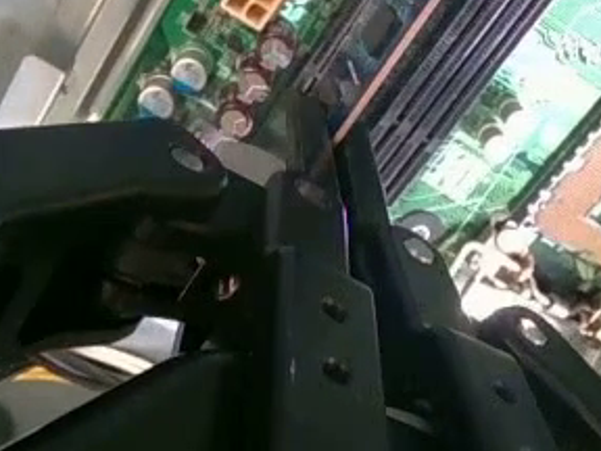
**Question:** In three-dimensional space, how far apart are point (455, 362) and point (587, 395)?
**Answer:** ~0.9 inches.

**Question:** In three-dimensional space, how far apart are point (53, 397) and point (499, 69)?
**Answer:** ~6.1 inches.

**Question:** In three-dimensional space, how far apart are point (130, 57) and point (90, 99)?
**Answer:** ~0.7 inches.

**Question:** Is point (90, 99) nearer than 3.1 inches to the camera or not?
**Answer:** No.

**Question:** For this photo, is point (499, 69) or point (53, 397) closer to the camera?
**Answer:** Point (499, 69).

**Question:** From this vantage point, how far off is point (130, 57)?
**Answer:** ~7.2 inches.

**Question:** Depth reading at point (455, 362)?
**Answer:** ~3.8 inches.

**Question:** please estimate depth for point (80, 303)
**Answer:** ~4.1 inches.

